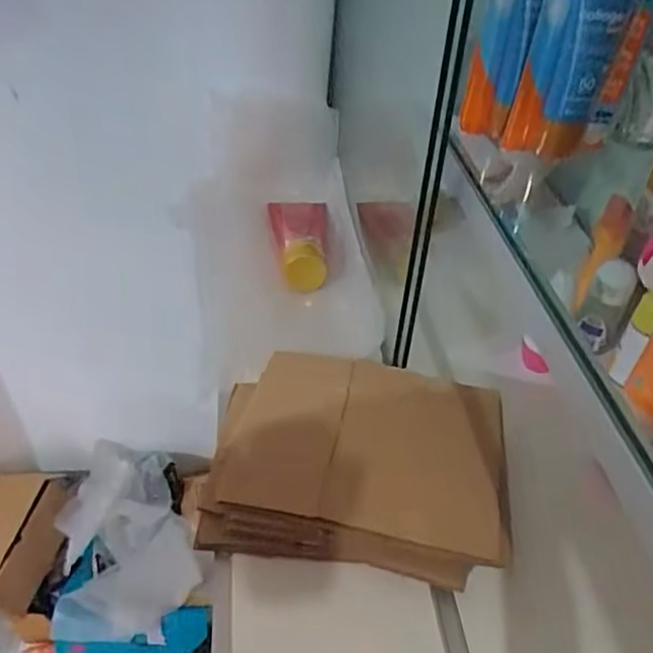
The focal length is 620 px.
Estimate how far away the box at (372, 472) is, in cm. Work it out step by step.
Edge pixels: (203, 489), (512, 541)
Real size: about 24.9 cm
Apparent size = sqrt((512 - 203)^2 + (541 - 489)^2) = 313 px
Depth = focal length * real size / apparent size = 620 * 24.9 / 313 = 49.3 cm
